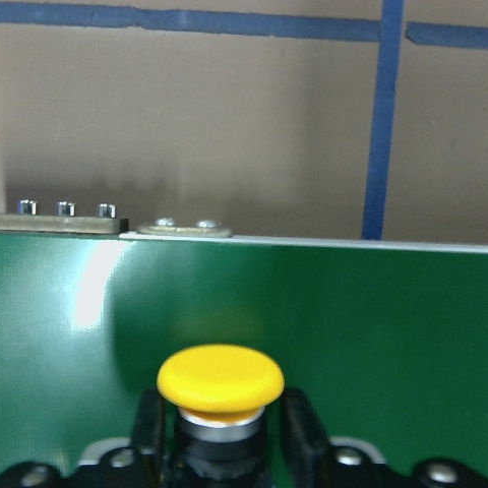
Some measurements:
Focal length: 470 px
- Estimate depth: the yellow-capped button. Give it in cm. No need to be exact.
- 15 centimetres.
- What's the actual width across the yellow-capped button (cm)? No need to be exact.
- 4 centimetres.
